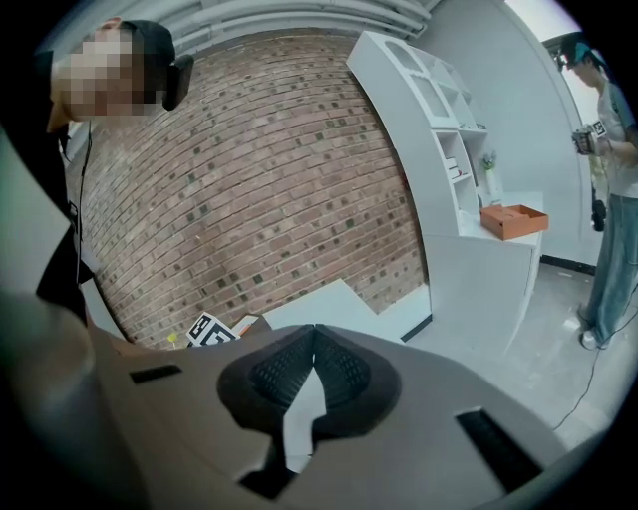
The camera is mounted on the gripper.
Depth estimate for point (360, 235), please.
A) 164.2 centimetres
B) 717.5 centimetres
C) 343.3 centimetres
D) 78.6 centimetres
D
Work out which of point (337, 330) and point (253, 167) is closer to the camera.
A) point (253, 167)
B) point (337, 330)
B
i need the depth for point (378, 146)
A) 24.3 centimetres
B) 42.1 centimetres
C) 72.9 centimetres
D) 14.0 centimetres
C
